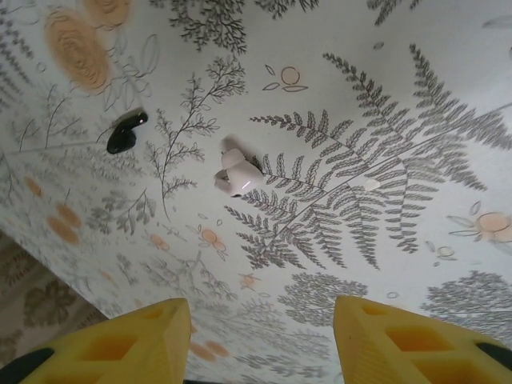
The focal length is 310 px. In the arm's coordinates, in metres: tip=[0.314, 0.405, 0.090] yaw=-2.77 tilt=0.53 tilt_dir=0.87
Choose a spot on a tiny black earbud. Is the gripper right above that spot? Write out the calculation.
Tiny black earbud: at (123, 139)
Going straight down, the gripper lands at: (332, 178)
Gap right in the image ≈ -0.115 m
Gap up in the image ≈ 0.000 m
Image right, in the arm's axes = (cos(yaw), sin(yaw)) = (cos(-2.77), sin(-2.77)) = (-0.932, -0.363)
Image up, in the arm's axes = (-sin(yaw), cos(yaw)) = (0.363, -0.932)
Move = gap right × image right + gap up × image up = -0.115 × (-0.932, -0.363) + 0.000 × (0.363, -0.932) = (0.107, 0.042) m
New position = tip + move = (0.314, 0.405) + (0.107, 0.042) = (0.421, 0.447) m
Length of the move = √(0.107² + 0.042²) = 0.115 m
Lined up (within 0.02 m)? 0.115 ≥ 0.02, so no
